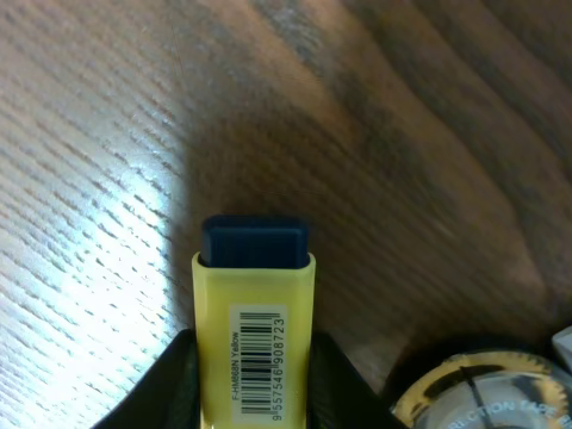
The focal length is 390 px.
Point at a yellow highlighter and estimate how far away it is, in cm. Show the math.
Pixel: (254, 263)
Endpoints: (196, 322), (311, 322)
Size in pixels = 311 − 196 = 115 px
Real size ≈ 2.4 cm
Depth = focal length × real size ÷ size in pixels = 390 × 2.4 ÷ 115 = 8.1 cm
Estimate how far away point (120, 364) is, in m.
0.101
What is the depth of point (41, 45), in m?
0.079
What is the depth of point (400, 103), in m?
0.079
